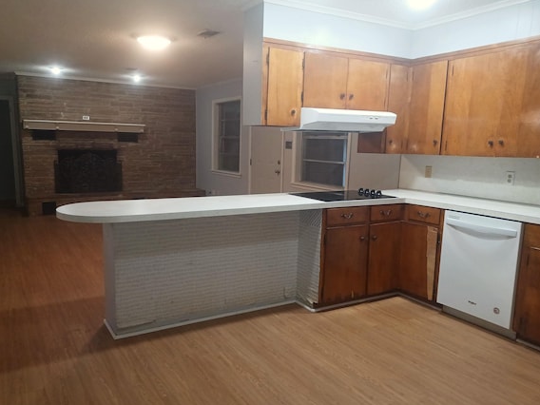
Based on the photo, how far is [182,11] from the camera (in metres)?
3.38

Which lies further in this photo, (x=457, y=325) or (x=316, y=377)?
(x=457, y=325)

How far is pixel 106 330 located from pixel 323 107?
7.78ft

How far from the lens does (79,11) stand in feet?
11.3

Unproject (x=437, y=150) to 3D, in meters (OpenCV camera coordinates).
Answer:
(1.46, -0.45, 3.69)

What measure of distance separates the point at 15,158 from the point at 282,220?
648 cm

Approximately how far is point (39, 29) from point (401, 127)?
361 cm

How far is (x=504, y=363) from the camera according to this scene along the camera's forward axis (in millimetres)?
2609

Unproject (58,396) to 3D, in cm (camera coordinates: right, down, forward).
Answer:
(-109, 101, 211)

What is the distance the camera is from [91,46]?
472 cm

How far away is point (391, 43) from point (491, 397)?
2922 mm

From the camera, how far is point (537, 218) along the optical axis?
8.89ft

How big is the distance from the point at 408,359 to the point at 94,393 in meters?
1.85

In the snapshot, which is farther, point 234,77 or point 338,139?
point 234,77

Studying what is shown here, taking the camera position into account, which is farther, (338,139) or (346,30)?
(338,139)

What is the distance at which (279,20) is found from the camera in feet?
10.4

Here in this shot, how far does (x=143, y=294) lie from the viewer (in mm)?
2816

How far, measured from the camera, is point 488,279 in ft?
9.80

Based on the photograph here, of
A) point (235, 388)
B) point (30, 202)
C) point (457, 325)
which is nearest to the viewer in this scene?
point (235, 388)

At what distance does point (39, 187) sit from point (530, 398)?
7300mm

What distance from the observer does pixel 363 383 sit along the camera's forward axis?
7.66ft

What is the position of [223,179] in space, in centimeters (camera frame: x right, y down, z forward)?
(-85, -43, 769)

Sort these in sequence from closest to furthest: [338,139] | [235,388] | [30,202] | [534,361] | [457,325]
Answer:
[235,388] < [534,361] < [457,325] < [338,139] < [30,202]
